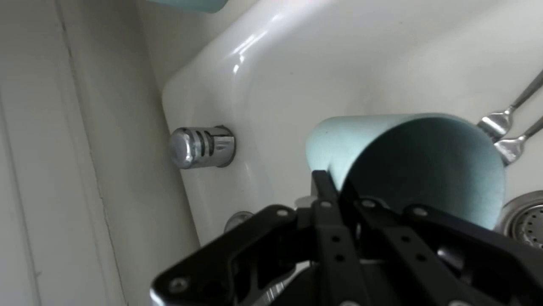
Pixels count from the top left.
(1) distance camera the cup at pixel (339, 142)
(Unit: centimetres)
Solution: 16.5 cm
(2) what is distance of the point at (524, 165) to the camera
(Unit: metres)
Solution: 0.350 m
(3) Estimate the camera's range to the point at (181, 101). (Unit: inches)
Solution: 15.3 in
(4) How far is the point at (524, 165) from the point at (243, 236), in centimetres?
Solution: 38.2 cm
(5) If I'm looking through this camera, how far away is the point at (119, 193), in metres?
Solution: 0.357 m
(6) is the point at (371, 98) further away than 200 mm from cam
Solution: yes
